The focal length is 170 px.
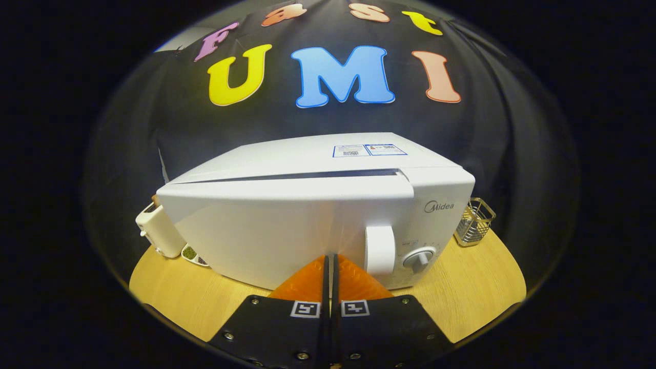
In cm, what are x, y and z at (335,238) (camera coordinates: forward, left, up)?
(14.0, -0.3, -4.6)

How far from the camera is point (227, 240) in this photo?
0.530 ft

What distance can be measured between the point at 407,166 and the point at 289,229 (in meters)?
0.12

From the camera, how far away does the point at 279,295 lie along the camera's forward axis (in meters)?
0.08

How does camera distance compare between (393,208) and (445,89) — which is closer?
(393,208)

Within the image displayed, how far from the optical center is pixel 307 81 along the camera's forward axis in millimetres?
458

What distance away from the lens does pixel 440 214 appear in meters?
0.13

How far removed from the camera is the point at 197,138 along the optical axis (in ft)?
1.77

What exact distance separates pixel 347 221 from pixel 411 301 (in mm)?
82

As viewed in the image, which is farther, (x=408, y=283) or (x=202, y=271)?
(x=202, y=271)

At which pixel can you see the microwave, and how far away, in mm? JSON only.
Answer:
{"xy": [287, 225], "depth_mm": 135}

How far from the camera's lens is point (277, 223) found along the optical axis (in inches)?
5.30

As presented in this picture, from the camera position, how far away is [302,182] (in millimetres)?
127

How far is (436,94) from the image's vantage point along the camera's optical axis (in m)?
0.42

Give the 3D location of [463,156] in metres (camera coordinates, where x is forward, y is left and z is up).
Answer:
(0.501, -0.518, 0.157)

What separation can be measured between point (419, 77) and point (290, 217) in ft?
2.15

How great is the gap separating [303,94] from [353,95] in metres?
0.17

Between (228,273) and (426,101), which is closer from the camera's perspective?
(228,273)
